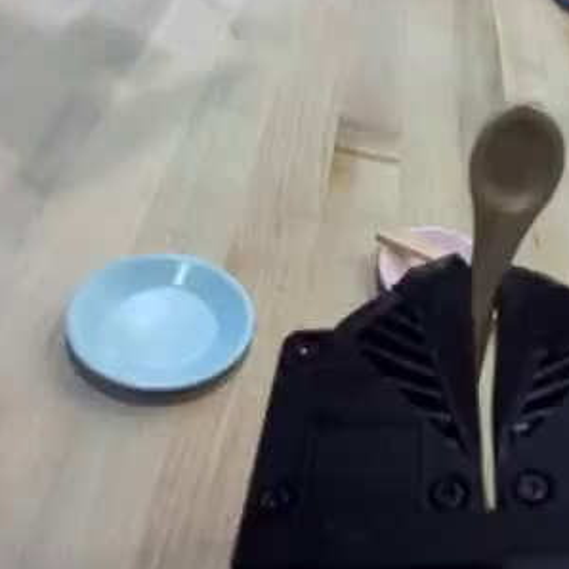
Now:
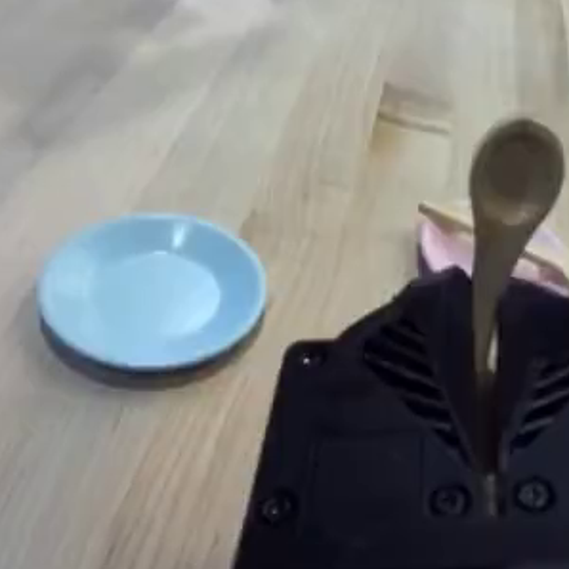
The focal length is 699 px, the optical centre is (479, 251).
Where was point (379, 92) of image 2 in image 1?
[334, 125]
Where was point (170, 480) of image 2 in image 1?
[189, 478]
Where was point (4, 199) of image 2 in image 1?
[20, 244]
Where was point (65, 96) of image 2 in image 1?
[58, 143]
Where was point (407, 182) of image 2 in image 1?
[364, 210]
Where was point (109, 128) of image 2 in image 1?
[101, 173]
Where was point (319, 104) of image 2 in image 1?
[283, 139]
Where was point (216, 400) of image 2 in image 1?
[218, 411]
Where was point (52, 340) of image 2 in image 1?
[80, 367]
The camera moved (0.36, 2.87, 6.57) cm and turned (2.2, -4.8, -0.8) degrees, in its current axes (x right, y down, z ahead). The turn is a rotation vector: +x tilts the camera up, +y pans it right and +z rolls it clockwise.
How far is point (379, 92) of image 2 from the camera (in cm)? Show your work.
Match in image 1: (334, 125)
Lens distortion: small
With the camera's turn undone = (334, 125) rotated by (-2.2, 4.8, 0.8) degrees = (396, 152)
Shift in y = 152 - 92 = 60 px
Pixels from centre = 152 - 251 = -99 px
Depth = (focal length * move down - pixels from centre * move ahead) / shift = (699 * 2.87 - (-99) * 6.57) / 60 = (2006.13 - (-650.43)) / 60 = 2656.56 / 60 = 44.3 cm
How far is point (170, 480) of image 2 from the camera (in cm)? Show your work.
Match in image 1: (189, 478)
Lens distortion: small
With the camera's turn undone = (189, 478) rotated by (-2.2, 4.8, 0.8) degrees = (249, 497)
Shift in x = 249 - 170 = 79 px
Pixels from centre = 249 - 479 = -230 px
Depth = (focal length * move right - pixels from centre * move ahead) / shift = (699 * 0.36 - (-230) * 6.57) / 79 = (251.64 - (-1511.1)) / 79 = 1762.74 / 79 = 22.3 cm
